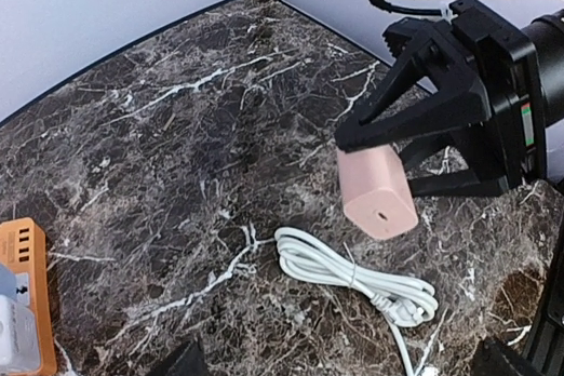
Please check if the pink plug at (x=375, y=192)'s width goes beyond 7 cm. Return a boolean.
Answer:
False
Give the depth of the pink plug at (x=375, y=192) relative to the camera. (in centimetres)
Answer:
17 cm.
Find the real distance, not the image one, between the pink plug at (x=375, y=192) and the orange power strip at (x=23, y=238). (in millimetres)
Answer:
About 354 mm apart.
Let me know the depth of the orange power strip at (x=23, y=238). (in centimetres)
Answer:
28 cm, roughly.
